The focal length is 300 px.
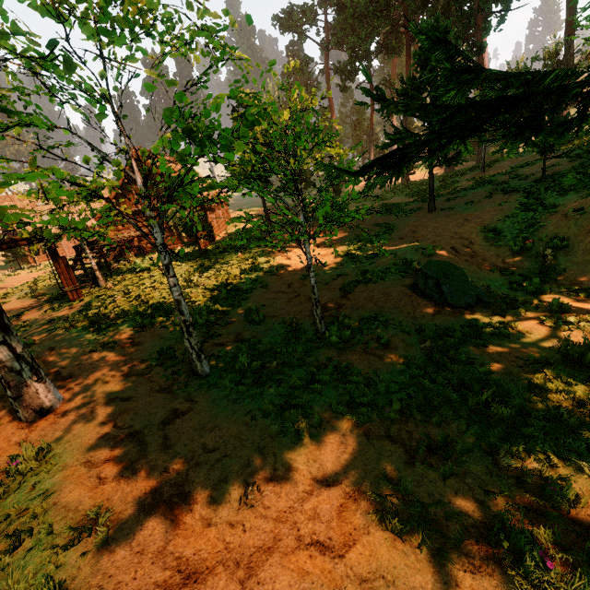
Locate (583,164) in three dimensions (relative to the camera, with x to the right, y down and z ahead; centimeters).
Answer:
(1353, -613, 1386)

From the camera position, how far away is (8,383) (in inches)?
245

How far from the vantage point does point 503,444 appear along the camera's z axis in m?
4.37

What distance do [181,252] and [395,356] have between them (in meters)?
5.00

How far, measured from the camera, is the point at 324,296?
1080cm

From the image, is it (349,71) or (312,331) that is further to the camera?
(349,71)

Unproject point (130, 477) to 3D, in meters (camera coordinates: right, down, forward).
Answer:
(-2.67, 2.96, 4.79)

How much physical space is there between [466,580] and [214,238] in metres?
25.5

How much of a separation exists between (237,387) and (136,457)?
2.12 meters

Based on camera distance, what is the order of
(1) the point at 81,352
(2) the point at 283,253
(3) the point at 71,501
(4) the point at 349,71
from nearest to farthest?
(3) the point at 71,501 → (1) the point at 81,352 → (2) the point at 283,253 → (4) the point at 349,71

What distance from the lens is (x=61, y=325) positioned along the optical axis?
1155 centimetres

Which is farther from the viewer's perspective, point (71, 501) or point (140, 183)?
point (140, 183)

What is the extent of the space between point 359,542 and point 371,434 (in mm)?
1587

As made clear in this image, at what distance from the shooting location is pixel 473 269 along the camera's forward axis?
10.5m

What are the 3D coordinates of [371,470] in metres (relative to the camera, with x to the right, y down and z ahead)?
(1.13, 2.59, 4.35)

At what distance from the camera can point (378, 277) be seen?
1064 cm

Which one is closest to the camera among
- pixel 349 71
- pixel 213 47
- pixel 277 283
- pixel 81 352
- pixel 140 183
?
pixel 213 47

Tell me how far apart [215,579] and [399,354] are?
5125 millimetres

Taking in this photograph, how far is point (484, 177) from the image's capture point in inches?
795

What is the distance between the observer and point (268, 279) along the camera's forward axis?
13.6 m

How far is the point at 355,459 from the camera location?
4535mm

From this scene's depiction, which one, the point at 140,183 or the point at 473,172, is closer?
the point at 140,183

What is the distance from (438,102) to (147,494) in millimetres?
18619
